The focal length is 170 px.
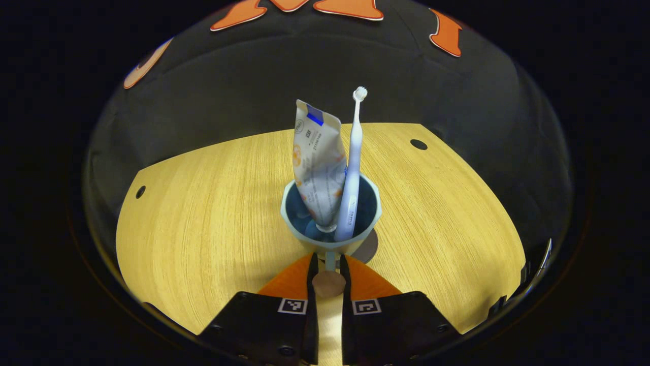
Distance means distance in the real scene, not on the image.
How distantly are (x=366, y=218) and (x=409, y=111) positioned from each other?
45.6 cm

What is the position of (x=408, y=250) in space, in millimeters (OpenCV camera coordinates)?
(124, 108, 199)

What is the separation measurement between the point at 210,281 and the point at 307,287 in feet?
0.648

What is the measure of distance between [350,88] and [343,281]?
16.14 inches

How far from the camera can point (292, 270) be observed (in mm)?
112

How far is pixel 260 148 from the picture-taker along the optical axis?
35.3cm

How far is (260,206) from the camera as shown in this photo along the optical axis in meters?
0.255

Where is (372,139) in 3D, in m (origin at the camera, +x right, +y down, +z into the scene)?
(0.118, -0.130, 0.374)

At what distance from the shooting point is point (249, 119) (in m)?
0.333

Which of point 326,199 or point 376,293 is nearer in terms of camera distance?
point 376,293

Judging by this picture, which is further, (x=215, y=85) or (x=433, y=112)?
(x=433, y=112)

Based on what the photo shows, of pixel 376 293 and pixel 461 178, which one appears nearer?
pixel 376 293

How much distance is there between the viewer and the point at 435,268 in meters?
0.175

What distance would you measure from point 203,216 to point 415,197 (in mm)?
390

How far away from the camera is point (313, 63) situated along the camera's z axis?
251mm

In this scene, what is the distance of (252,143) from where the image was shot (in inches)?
14.30

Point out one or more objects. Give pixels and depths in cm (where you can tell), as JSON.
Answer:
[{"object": "coaster", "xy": [369, 247]}, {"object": "cup", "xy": [304, 239], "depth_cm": 11.5}]

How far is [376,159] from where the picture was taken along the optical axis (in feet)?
1.061
